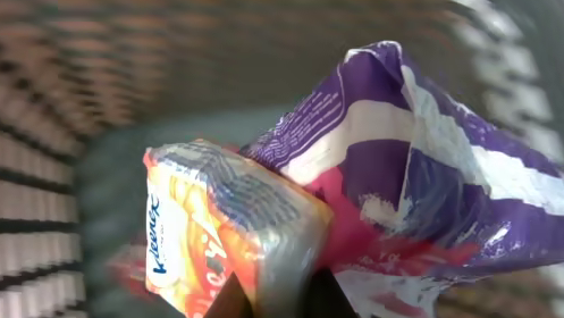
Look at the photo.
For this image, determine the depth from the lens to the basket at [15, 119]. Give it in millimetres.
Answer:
about 257 mm
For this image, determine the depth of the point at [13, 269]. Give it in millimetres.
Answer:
about 235 mm
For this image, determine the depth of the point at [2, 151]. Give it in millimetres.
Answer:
about 244 mm
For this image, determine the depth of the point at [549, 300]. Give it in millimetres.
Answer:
about 266 mm
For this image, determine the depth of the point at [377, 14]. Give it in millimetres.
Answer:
about 293 mm
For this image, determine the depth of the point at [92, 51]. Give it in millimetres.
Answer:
about 254 mm
